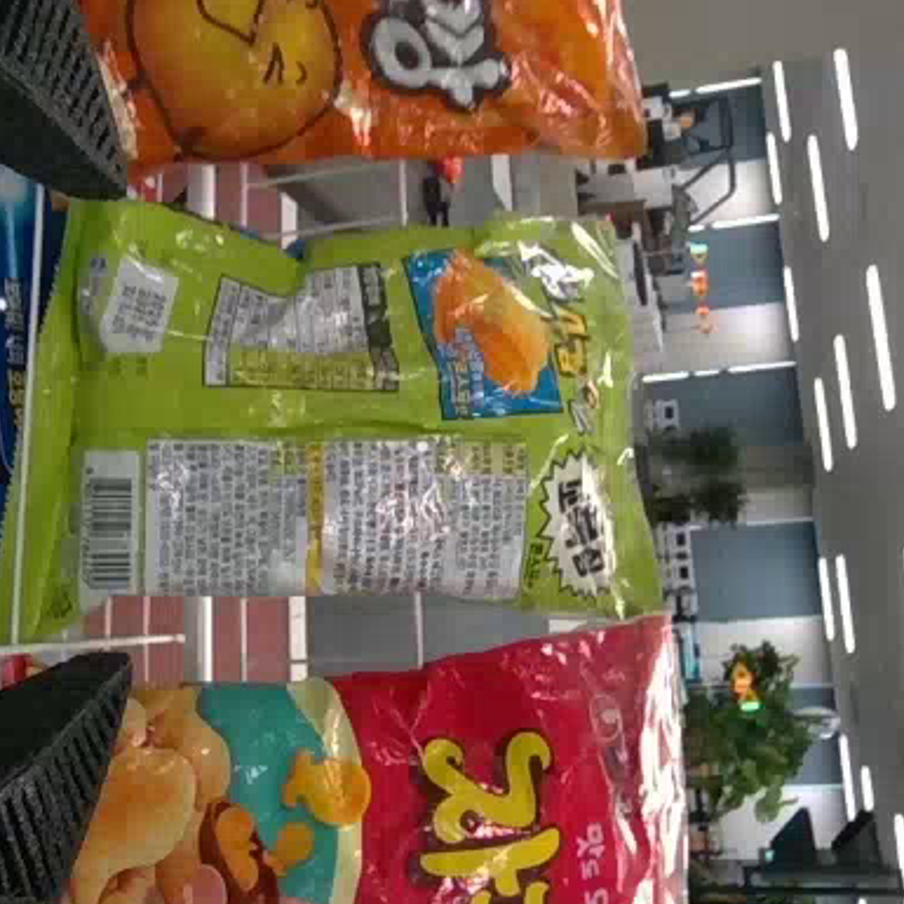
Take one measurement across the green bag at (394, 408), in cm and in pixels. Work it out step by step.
Real size ≈ 21.1 cm
Endpoints: (24, 422), (629, 400)
Size in the image = √((629 − 24)² + (422 − 400)²) = 605 px
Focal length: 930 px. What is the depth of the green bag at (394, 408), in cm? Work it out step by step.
Depth = focal length × real size ÷ size in the image = 930 × 21.1 ÷ 605 = 32.4 cm
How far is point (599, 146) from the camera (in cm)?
34.4
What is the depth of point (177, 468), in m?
0.31
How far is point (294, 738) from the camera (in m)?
0.29
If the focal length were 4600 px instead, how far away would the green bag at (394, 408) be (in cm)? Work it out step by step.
Depth = focal length × real size ÷ size in the image = 4600 × 21.1 ÷ 605 = 160.4 cm
